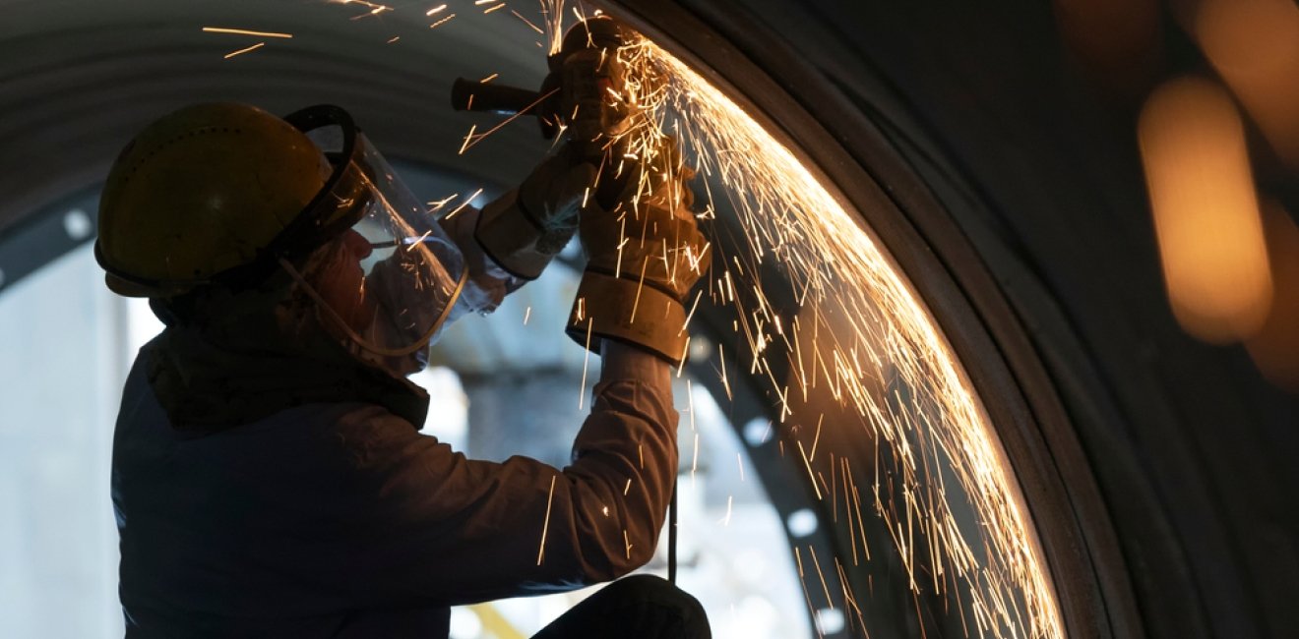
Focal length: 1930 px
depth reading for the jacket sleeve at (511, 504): 2.02 metres
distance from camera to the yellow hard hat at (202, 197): 2.01 metres
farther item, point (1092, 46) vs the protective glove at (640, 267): the protective glove at (640, 267)
